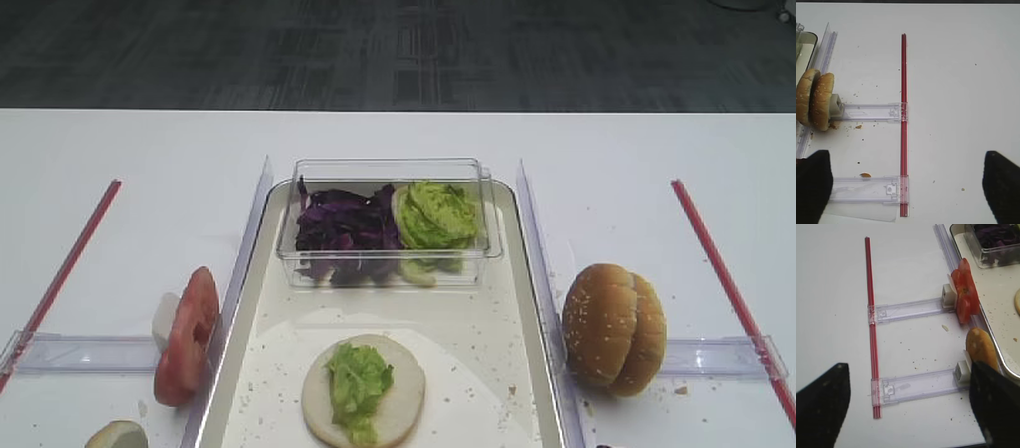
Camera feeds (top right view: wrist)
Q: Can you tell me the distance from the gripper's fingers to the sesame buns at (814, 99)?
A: 25.3 centimetres
